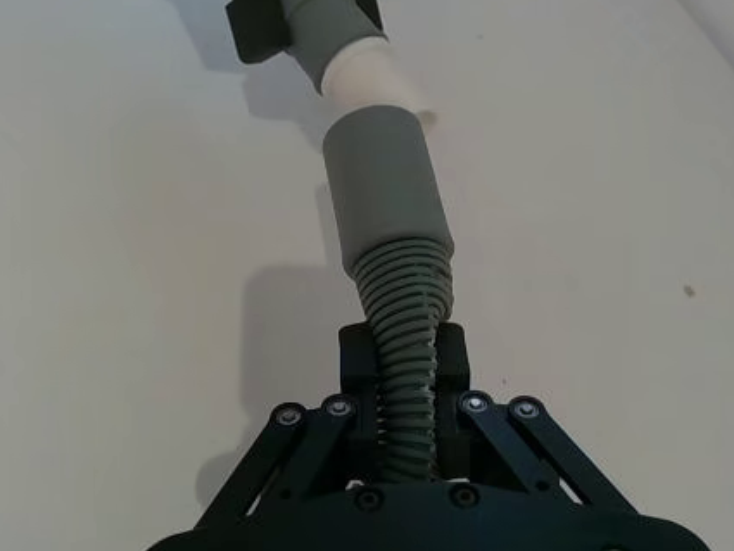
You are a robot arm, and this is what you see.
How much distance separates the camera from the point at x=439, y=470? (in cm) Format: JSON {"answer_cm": 15.1}
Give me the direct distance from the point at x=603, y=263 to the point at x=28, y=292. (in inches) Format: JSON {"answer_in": 9.5}
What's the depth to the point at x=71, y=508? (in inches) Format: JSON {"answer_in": 8.3}
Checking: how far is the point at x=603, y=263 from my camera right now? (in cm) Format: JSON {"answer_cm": 31.2}
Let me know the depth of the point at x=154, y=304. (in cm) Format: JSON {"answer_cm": 25.0}
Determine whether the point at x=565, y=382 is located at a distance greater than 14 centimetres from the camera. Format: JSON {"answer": true}
